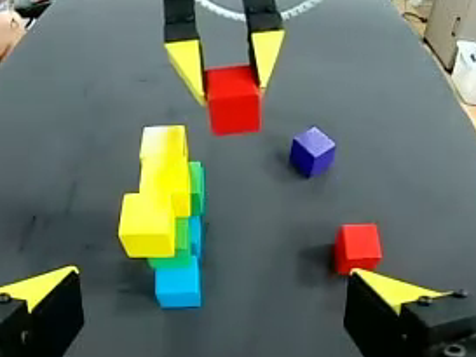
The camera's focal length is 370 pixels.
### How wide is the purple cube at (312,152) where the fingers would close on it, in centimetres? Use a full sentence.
The width of the purple cube at (312,152) is 4.4 cm.

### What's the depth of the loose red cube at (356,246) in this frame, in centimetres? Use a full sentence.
From the look of it, the loose red cube at (356,246) is 26.0 cm from the camera.

